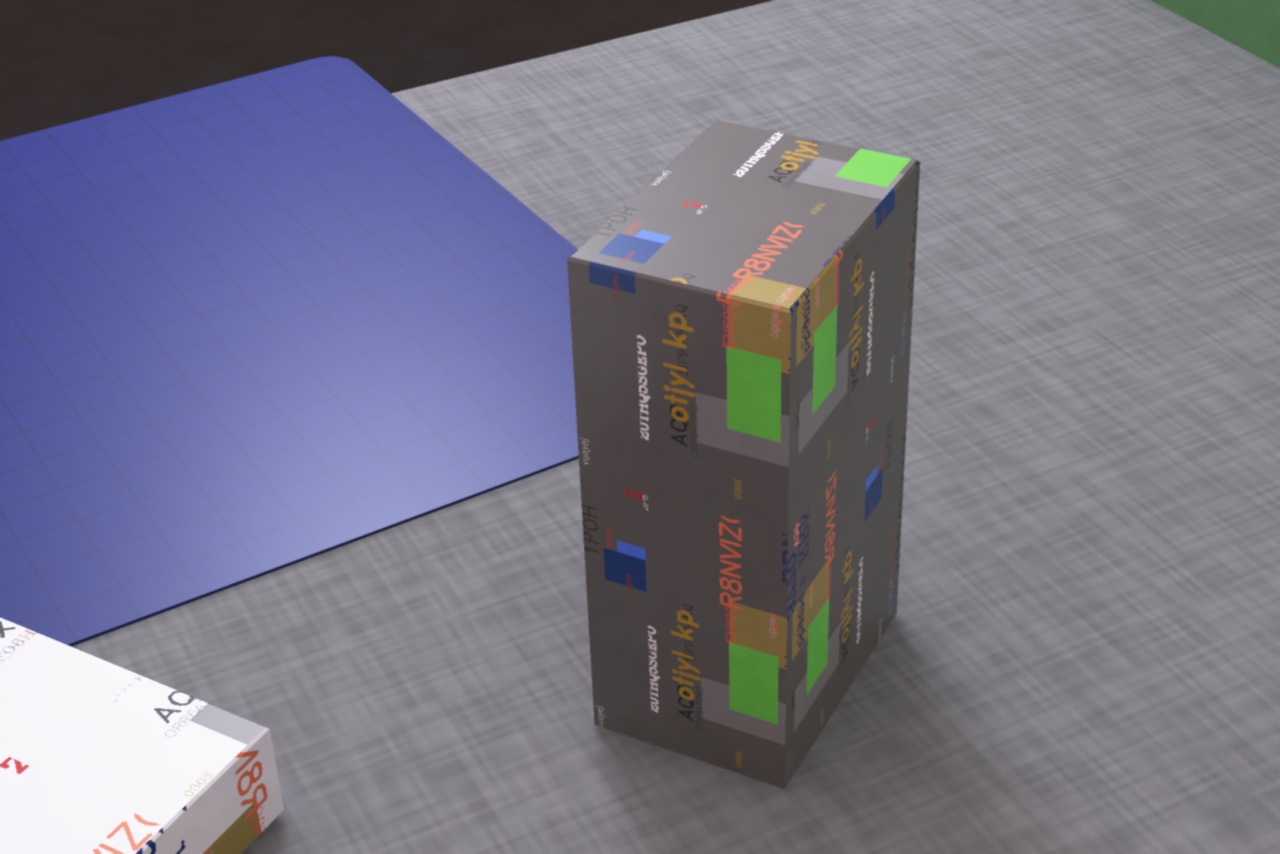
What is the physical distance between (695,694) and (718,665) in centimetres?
1.6

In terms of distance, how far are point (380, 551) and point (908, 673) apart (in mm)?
183

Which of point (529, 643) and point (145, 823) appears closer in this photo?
point (145, 823)

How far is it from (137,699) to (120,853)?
0.06 metres

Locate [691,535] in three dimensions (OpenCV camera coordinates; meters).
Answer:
(0.014, 0.029, 0.553)

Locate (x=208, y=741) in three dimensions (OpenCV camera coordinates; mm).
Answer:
(-119, 87, 564)

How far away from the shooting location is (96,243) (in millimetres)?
866

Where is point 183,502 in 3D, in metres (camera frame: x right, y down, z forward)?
(-0.159, 0.026, 0.712)

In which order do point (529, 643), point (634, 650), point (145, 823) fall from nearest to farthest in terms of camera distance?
point (145, 823) → point (634, 650) → point (529, 643)

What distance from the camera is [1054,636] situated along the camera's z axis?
64.2 centimetres

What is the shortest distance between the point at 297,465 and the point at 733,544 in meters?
0.23

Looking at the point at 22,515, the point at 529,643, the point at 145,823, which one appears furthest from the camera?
the point at 22,515

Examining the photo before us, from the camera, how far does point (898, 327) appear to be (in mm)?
580

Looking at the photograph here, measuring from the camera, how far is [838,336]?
0.53 m

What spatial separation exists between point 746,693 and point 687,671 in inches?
0.73

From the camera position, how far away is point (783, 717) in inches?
22.59

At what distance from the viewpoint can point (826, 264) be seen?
51.5 cm

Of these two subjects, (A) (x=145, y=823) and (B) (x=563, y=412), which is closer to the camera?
(A) (x=145, y=823)

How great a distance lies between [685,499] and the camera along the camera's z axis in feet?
1.80

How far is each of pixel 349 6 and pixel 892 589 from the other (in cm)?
208.4

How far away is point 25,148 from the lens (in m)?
0.94

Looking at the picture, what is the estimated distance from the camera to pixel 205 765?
557 mm

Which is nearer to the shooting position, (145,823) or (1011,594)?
(145,823)
